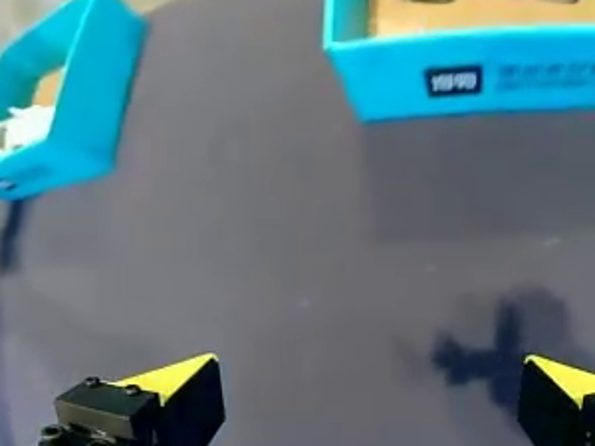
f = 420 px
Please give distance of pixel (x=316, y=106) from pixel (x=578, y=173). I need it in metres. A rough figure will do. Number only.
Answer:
0.32
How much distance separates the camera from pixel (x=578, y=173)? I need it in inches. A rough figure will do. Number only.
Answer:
14
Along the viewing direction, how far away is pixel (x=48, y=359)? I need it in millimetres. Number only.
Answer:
597
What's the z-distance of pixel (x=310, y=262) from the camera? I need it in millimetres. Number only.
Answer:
454
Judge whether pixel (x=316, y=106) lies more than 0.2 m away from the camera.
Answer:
yes
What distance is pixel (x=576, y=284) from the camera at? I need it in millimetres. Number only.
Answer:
339
